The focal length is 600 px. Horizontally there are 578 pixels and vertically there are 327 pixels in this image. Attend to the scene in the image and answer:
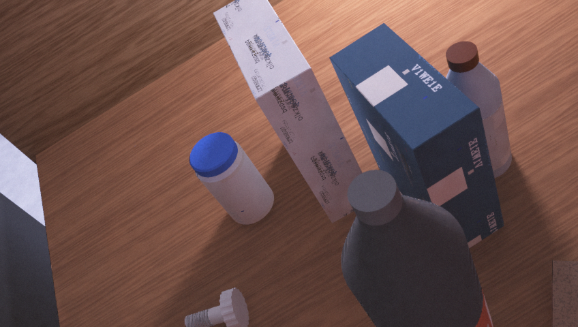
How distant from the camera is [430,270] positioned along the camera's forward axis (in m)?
0.38

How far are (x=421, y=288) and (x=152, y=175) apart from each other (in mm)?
614

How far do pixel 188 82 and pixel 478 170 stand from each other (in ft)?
1.95

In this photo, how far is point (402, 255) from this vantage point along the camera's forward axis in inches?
14.49

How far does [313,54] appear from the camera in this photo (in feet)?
3.08

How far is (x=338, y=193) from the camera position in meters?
0.70

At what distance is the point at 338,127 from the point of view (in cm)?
62.7

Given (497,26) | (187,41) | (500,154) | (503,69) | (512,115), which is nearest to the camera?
(500,154)

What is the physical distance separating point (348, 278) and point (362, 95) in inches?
8.53

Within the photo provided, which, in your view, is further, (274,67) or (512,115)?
(512,115)

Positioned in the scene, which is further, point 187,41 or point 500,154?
point 187,41

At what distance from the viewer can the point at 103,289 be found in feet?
2.66

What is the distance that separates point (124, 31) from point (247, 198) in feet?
1.37

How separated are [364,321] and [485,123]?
0.24 meters

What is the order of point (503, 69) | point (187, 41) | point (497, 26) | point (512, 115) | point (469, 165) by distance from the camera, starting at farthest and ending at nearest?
point (187, 41) → point (497, 26) → point (503, 69) → point (512, 115) → point (469, 165)

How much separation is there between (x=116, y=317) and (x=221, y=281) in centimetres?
15.2

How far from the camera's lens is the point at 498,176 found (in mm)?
686

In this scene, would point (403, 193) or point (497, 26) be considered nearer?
point (403, 193)

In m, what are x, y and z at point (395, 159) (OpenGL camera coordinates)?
(0.109, 0.004, -0.607)

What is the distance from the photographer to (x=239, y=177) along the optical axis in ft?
2.34

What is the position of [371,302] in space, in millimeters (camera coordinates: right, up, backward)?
(55, -92, -394)

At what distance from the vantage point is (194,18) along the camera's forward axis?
101.4 cm

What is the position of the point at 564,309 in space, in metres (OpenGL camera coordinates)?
(0.251, -0.133, -0.543)
